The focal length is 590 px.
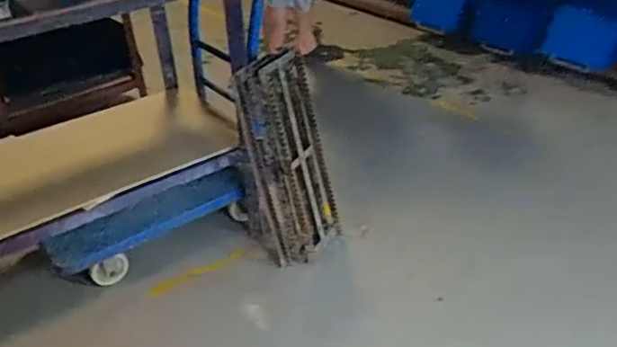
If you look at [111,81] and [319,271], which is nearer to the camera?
[319,271]

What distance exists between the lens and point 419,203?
6.682 feet

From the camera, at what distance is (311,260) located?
71.09 inches

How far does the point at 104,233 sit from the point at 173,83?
745mm

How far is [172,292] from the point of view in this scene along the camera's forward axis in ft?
5.799

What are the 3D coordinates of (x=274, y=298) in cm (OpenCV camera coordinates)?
(-10.3, 38.3, 180.4)

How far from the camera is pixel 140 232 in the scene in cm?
169.0

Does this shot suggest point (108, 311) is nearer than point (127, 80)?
Yes

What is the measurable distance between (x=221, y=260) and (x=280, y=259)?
0.784 feet

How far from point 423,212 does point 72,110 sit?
1.658 m

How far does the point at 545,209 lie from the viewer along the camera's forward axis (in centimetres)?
204.8

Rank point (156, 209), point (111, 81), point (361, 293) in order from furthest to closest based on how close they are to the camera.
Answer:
point (111, 81) > point (361, 293) > point (156, 209)

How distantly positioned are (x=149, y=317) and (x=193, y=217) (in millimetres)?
337

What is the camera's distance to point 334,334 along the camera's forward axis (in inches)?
73.60

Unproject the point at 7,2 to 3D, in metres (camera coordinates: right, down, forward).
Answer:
(-0.584, -0.333, 1.147)

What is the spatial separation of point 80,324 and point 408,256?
3.423 feet

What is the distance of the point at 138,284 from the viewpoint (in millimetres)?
1778

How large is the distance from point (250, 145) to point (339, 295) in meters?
0.564

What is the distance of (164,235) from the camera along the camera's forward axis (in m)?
1.764

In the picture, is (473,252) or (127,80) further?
(127,80)

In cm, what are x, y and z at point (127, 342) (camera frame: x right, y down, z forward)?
(-55.6, 52.0, 181.2)

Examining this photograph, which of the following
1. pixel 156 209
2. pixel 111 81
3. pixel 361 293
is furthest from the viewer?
pixel 111 81

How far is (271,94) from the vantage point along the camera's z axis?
1.607 metres
